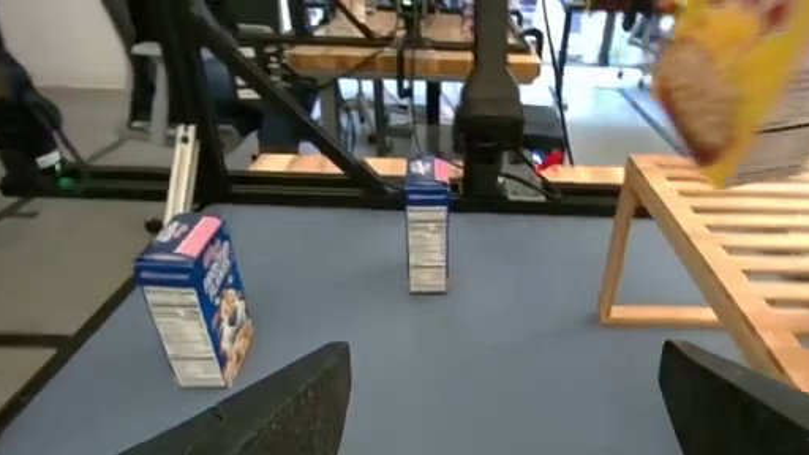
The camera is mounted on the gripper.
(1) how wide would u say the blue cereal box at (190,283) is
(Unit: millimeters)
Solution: 73mm
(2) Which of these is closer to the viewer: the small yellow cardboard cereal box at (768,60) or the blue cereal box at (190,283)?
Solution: The small yellow cardboard cereal box
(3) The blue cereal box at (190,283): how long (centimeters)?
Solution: 13.5cm
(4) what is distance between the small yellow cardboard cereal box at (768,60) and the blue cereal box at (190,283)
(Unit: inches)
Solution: 14.1in
